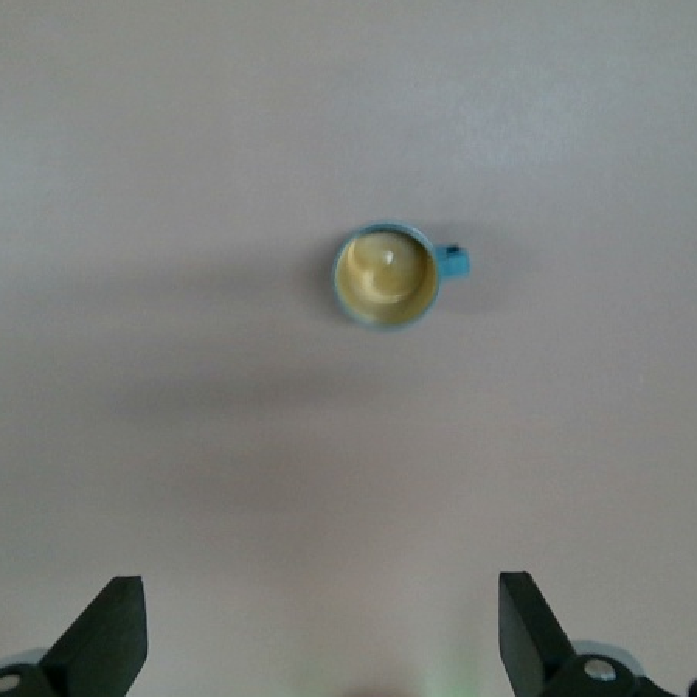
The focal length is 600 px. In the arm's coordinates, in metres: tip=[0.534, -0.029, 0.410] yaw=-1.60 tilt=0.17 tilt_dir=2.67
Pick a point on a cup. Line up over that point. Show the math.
Cup: pixel (387, 273)
Where the gripper would land: (378, 313)
Error right in the picture ~ 0.008 m
Error up in the picture ~ 0.035 m
Picture right, in the arm's axes = (cos(yaw), sin(yaw)) = (cos(-1.60), sin(-1.60)) = (-0.029, -1.000)
Picture up, in the arm's axes = (-sin(yaw), cos(yaw)) = (1.000, -0.029)
Move = error right * picture right + error up * picture up = 0.008 * (-0.029, -1.000) + 0.035 * (1.000, -0.029) = (0.035, -0.009) m
Goal = tip + move = (0.534, -0.029) + (0.035, -0.009) = (0.569, -0.038) m
Distance to move = sqrt(0.035**2 + (-0.009)**2) = 0.036 m
Lined up to begin with (within 0.02 m)? 0.036 >= 0.02, so no
